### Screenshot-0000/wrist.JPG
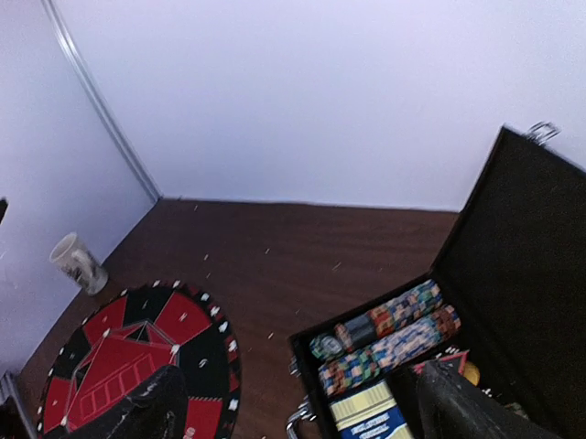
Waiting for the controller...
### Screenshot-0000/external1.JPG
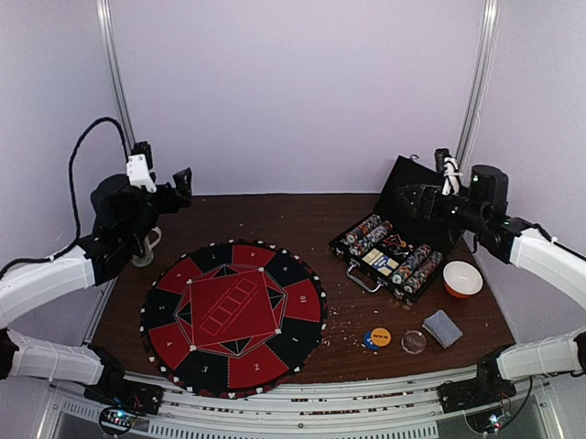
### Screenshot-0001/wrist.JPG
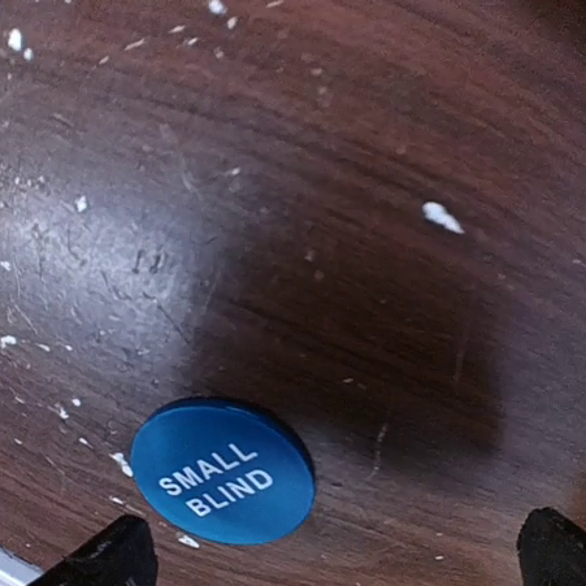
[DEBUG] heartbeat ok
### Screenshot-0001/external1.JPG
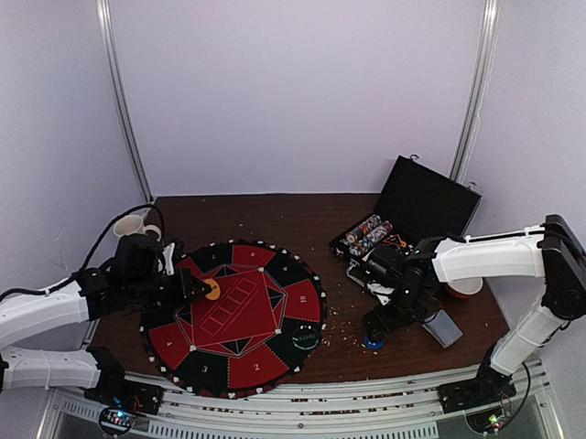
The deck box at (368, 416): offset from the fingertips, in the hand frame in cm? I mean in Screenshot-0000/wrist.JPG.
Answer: Right by 7.0 cm, down by 20.5 cm, forward by 10.2 cm.
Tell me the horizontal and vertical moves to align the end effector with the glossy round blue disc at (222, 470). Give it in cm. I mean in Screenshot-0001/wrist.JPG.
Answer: Left by 2.9 cm, up by 0.8 cm.
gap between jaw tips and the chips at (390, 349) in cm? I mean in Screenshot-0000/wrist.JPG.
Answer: 24.6 cm.
